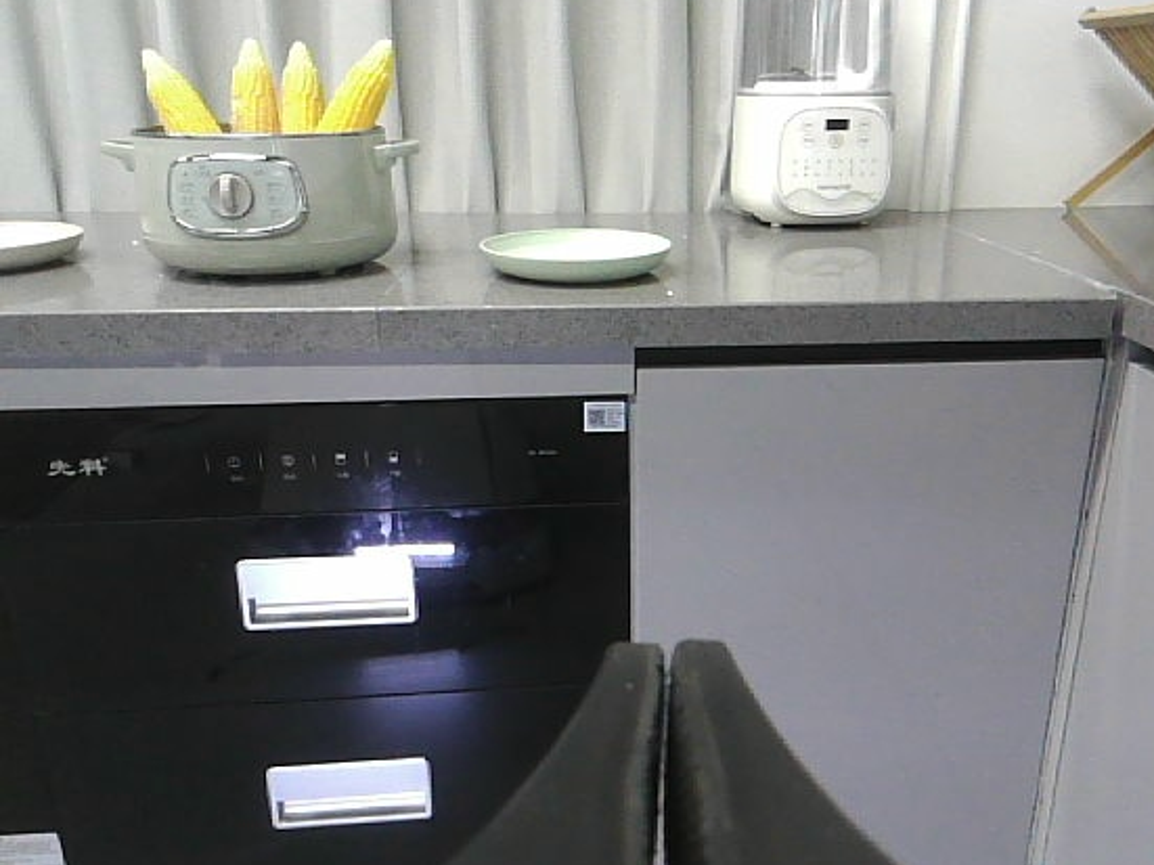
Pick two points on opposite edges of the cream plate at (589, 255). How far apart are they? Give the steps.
Real size ≈ 17.8 cm
Endpoints: (484, 255), (664, 255)
Apparent size = 664 - 484 = 180 px
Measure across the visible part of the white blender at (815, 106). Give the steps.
Real size ≈ 20.7 cm
Endpoints: (734, 106), (891, 106)
Apparent size = 891 - 734 = 157 px
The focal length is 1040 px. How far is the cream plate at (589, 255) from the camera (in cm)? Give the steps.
Depth = focal length * real size / apparent size = 1040 * 17.8 / 180 = 102.8 cm
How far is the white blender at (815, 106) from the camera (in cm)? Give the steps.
Depth = focal length * real size / apparent size = 1040 * 20.7 / 157 = 137.1 cm
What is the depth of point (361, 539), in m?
1.014
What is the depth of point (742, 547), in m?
1.054
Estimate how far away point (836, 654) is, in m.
1.114
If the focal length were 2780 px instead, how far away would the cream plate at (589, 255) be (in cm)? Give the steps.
Depth = focal length * real size / apparent size = 2780 * 17.8 / 180 = 274.9 cm
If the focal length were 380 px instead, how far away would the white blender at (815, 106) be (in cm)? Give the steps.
Depth = focal length * real size / apparent size = 380 * 20.7 / 157 = 50.1 cm
